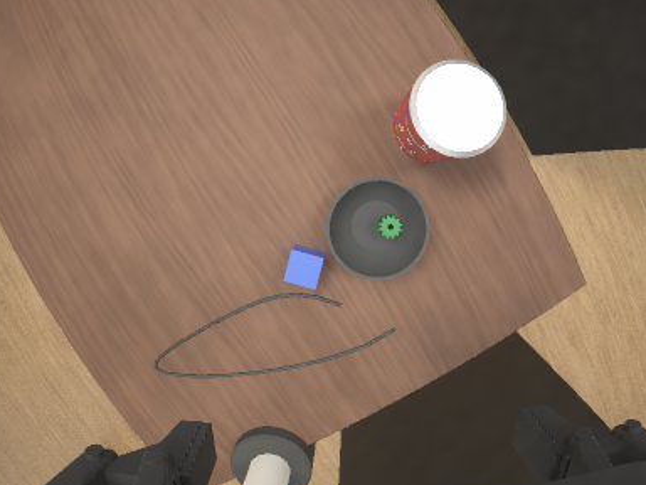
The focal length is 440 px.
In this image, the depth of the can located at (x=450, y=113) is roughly 267mm.
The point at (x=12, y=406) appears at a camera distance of 1477mm.
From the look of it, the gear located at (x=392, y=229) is 375mm from the camera.
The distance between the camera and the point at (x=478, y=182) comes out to 391mm.
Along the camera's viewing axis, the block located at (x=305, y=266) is 383mm out.
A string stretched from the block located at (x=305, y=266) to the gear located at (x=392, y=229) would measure 82mm.
